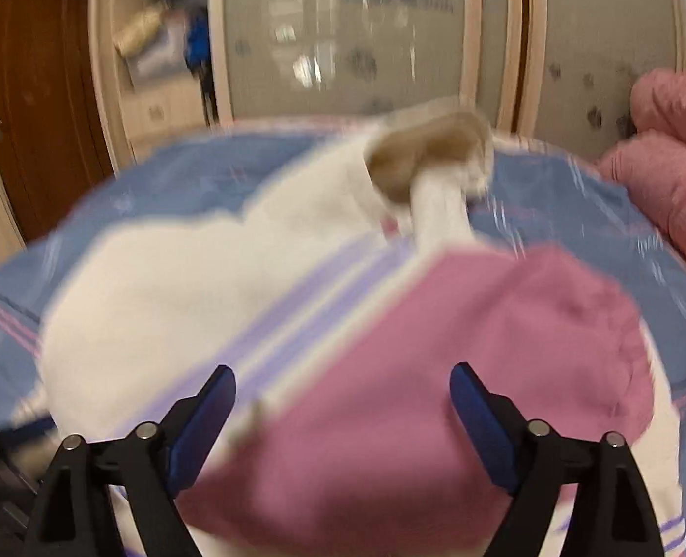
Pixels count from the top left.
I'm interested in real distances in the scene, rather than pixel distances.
The distance from pixel [583, 211] to pixel [458, 105] is 342 mm.
The scene depth at pixel [153, 193] is 414 mm.
Going straight from pixel [561, 175] to pixel [534, 438] covers 708 mm.
A string stretched from pixel [328, 71] to pixel [555, 462] would measure 981 mm.
From the camera's viewpoint, the closer of pixel [561, 175] and pixel [458, 105] is pixel [458, 105].
From the look of it, pixel [555, 462] is 53 mm from the camera.
Between pixel [534, 438] and pixel [583, 211], the one lying at greater depth is pixel [583, 211].
